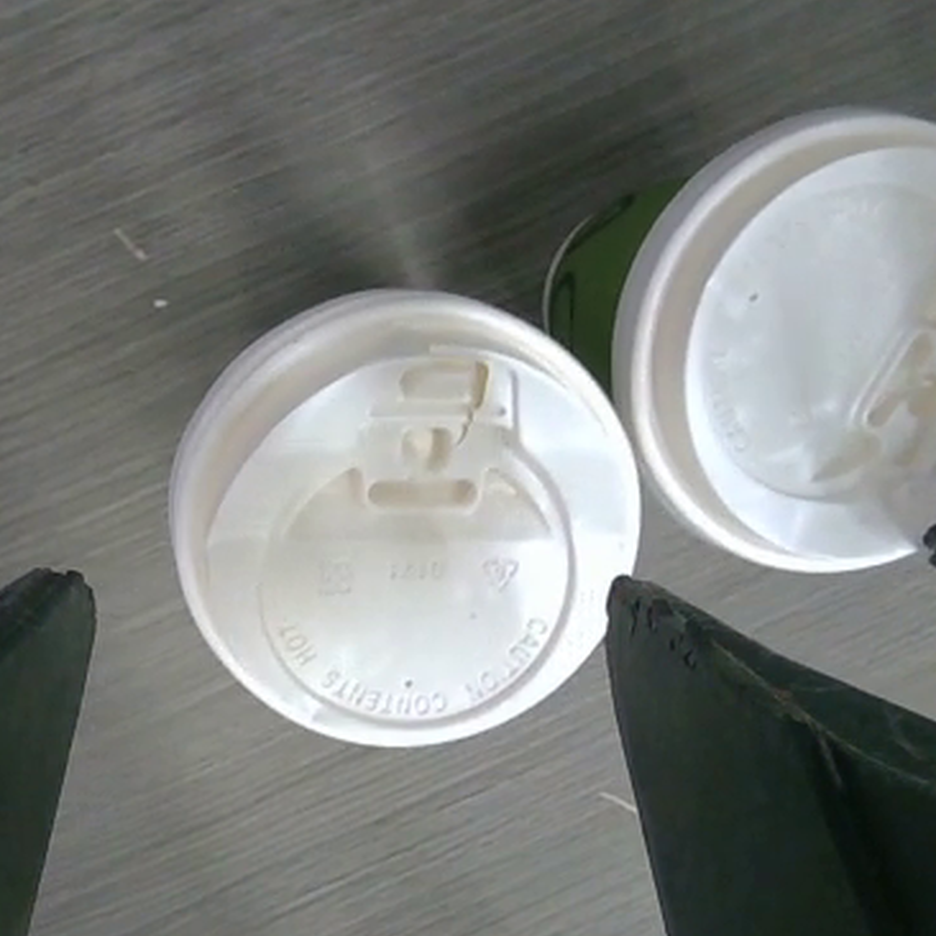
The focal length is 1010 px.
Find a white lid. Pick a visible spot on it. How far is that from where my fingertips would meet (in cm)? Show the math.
Where the fingertips would meet: at (345, 591), depth ≈ 14.9 cm
White lid: at (407, 476), depth ≈ 18.2 cm
Ahead = object depth - fingertip depth = 18.2 - 14.9 = 3.3 cm
Right of the fingertips ≈ 1.1 cm
Down from the fingertips ≈ -1.7 cm
Total distance = sqrt(ahead^2 + right^2 + down^2) = sqrt(3.3^2 + 1.1^2 + (-1.7)^2) = 3.9 cm
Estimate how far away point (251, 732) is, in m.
0.32
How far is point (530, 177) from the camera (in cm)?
28.4
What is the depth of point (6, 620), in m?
0.12
